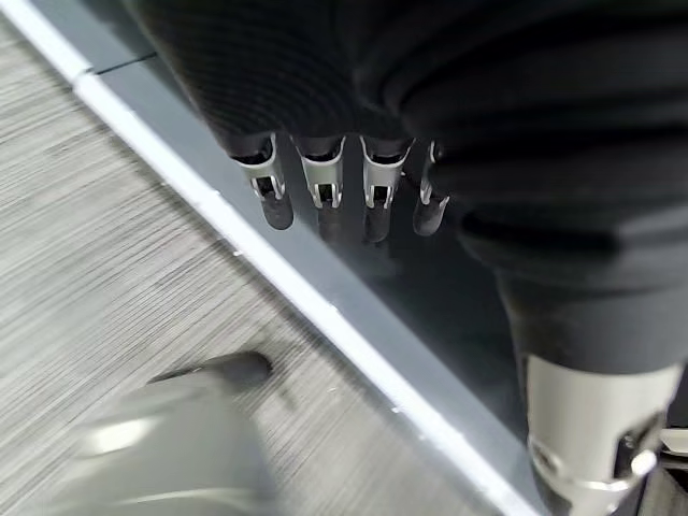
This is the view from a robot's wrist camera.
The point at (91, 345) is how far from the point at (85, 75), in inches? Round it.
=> About 14 in, straight-line.
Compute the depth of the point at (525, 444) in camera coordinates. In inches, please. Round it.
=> Roughly 18 in.
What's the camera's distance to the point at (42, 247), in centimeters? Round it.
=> 47 cm, roughly.
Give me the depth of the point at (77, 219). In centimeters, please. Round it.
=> I'd estimate 50 cm.
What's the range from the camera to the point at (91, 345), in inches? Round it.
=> Maybe 18 in.
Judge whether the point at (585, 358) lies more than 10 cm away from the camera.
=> No
